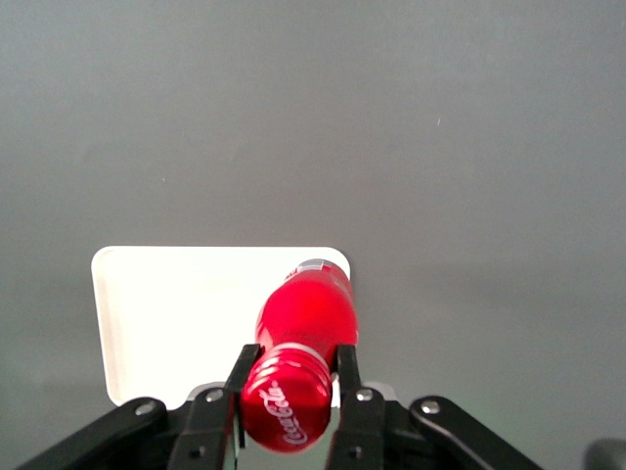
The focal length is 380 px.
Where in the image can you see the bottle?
(305, 338)

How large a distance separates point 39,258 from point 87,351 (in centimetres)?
16.1

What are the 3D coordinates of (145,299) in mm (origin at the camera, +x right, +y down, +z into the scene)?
(-262, 97, 571)

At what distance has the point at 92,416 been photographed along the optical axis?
623 mm

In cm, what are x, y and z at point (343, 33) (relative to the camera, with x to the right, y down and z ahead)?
(3.4, -26.1, 48.4)

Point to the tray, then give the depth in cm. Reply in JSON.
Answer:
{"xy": [177, 313], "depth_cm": 57.6}

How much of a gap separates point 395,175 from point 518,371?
1.246 feet

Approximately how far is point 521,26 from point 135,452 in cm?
59.3

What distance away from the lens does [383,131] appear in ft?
1.685

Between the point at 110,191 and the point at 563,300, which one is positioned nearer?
the point at 110,191

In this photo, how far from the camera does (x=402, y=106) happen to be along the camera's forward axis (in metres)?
0.505

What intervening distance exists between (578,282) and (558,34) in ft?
1.155

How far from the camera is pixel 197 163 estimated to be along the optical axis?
1.717ft

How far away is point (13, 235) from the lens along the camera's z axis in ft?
1.798

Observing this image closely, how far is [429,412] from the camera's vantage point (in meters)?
0.098

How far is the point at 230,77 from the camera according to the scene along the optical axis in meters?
0.497

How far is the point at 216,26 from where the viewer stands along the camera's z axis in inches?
18.96

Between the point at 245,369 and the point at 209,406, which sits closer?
the point at 209,406

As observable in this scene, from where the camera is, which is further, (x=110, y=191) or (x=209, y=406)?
(x=110, y=191)
